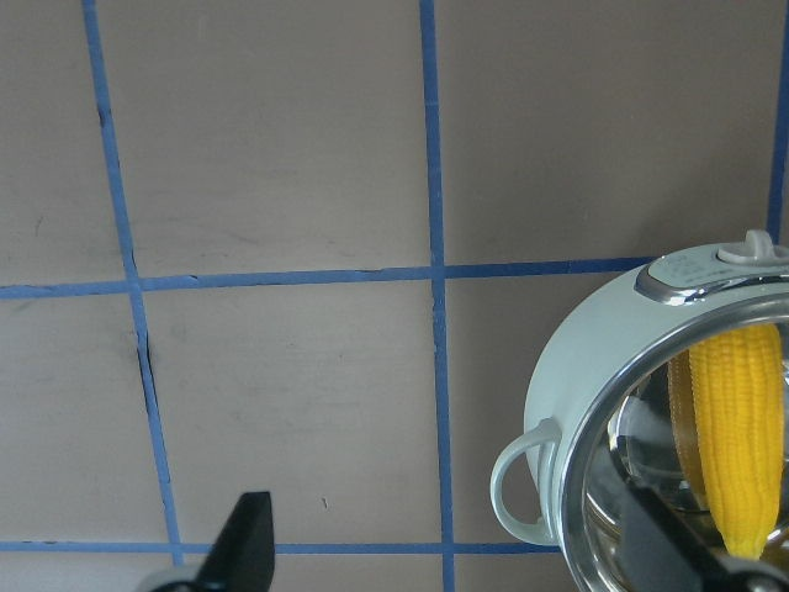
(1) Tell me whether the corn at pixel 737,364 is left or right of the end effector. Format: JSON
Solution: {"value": "right"}
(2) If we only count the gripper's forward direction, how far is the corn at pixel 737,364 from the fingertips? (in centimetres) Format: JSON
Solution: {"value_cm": 17.8}
